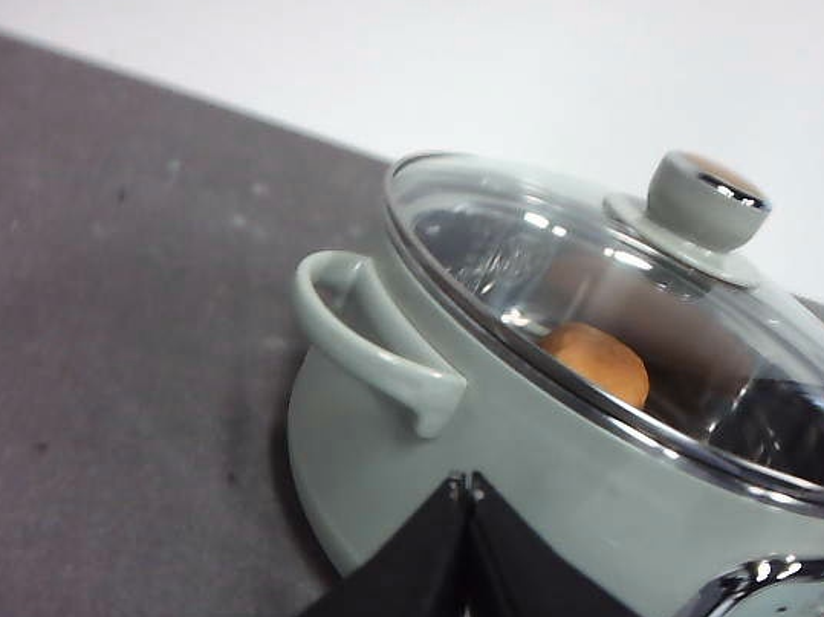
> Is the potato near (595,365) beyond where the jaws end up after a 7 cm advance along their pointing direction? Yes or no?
Yes
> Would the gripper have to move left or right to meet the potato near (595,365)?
Right
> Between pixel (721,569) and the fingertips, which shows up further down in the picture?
Pixel (721,569)
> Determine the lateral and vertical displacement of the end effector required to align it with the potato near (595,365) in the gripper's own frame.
Right: 5.8 cm, down: 4.1 cm
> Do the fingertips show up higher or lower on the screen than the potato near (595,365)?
Lower
